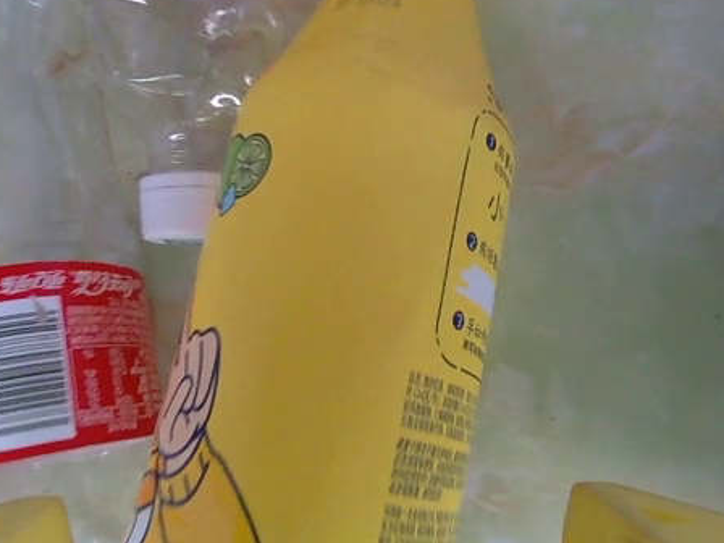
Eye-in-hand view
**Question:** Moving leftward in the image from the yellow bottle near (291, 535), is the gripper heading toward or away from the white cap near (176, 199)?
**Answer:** toward

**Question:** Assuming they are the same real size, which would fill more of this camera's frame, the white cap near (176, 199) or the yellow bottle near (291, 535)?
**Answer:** the yellow bottle

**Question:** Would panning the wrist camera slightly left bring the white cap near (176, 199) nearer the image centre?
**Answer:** yes

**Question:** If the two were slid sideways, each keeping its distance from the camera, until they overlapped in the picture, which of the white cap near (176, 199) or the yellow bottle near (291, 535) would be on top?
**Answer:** the yellow bottle

